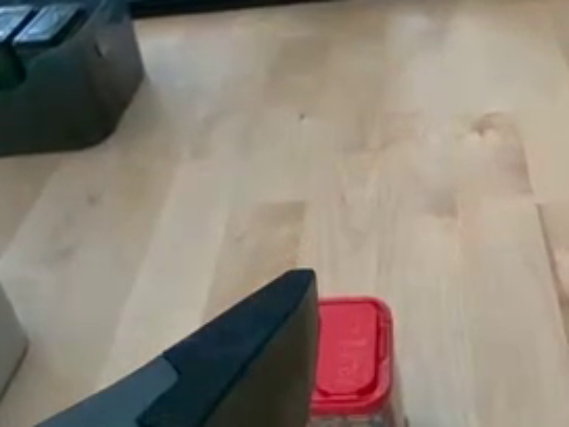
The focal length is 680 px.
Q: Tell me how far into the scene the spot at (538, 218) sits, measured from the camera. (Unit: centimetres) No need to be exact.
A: Approximately 37cm.
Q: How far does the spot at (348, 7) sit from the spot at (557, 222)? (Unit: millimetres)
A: Approximately 333mm.
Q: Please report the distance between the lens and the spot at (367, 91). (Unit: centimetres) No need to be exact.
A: Approximately 51cm.
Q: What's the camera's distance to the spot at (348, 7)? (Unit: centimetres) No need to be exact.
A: Approximately 62cm.
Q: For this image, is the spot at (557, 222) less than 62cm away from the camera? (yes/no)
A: Yes.
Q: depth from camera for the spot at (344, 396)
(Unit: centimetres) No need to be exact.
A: Approximately 23cm.
